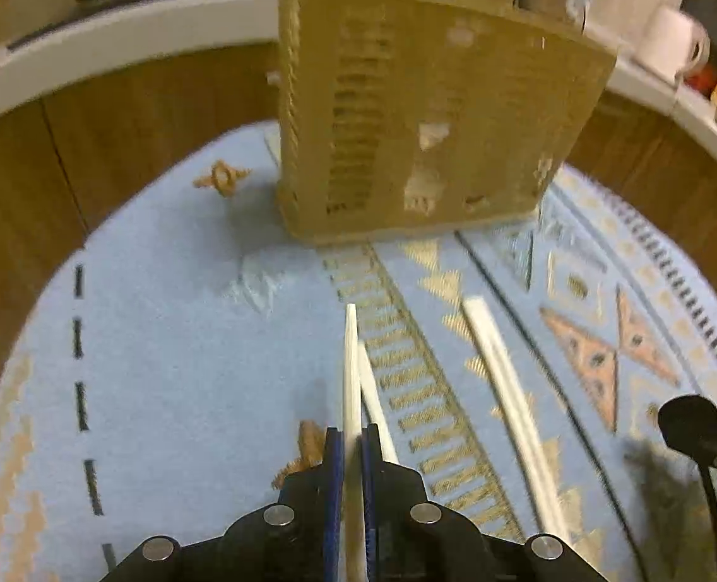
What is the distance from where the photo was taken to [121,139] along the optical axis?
12.70 inches

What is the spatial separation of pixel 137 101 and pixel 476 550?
1.352 feet

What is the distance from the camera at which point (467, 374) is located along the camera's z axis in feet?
0.60

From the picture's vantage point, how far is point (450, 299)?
21.1 centimetres

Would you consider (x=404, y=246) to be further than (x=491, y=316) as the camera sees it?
Yes

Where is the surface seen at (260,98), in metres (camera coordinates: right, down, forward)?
(-0.099, -0.203, 0.359)

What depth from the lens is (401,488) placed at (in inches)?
3.37

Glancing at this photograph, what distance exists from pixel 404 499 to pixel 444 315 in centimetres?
13.2

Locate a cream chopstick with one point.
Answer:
(353, 406)

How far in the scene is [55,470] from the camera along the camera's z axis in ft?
0.41

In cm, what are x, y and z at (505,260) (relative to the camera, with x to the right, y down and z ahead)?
(9.4, -2.1, 23.7)

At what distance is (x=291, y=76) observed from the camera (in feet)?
0.49

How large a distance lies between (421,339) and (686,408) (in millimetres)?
150

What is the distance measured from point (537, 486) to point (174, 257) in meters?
0.23

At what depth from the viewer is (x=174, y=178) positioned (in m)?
0.25

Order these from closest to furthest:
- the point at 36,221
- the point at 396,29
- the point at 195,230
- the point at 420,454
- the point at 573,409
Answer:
the point at 396,29
the point at 420,454
the point at 573,409
the point at 195,230
the point at 36,221

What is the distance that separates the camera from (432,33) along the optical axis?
131 mm

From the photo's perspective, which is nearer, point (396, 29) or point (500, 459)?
point (396, 29)
